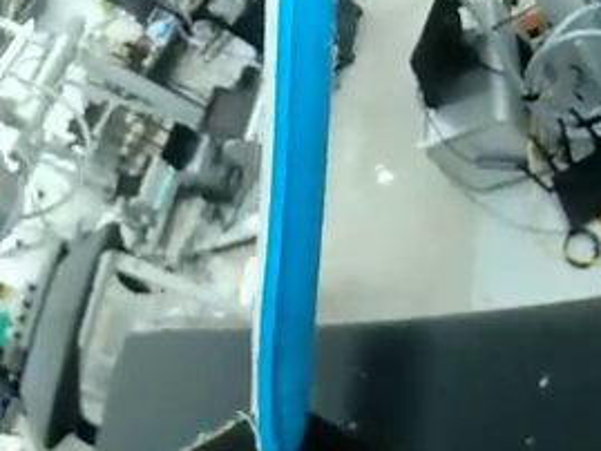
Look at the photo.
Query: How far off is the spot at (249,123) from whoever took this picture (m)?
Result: Close to 1.977 m.
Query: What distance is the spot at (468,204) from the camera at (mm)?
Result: Close to 1203 mm.
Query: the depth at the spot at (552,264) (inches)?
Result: I'd say 34.7 in.
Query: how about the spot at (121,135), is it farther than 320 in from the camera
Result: no
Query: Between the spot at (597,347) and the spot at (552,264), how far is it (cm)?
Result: approx 80.5 cm
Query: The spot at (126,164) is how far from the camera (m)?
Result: About 3.816 m.
